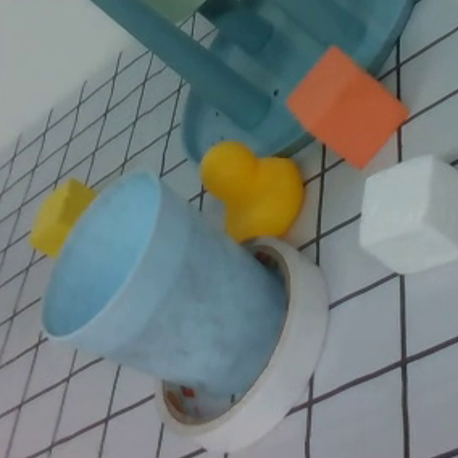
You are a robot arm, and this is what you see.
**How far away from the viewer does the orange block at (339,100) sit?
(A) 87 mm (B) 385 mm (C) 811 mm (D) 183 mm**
(B) 385 mm

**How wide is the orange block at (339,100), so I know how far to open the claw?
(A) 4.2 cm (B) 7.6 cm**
(A) 4.2 cm

